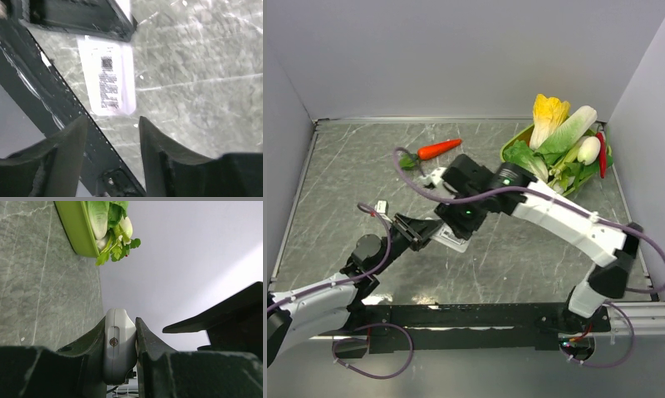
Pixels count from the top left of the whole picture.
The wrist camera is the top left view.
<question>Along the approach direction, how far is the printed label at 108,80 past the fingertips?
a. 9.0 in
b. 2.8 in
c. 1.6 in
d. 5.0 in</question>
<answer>c. 1.6 in</answer>
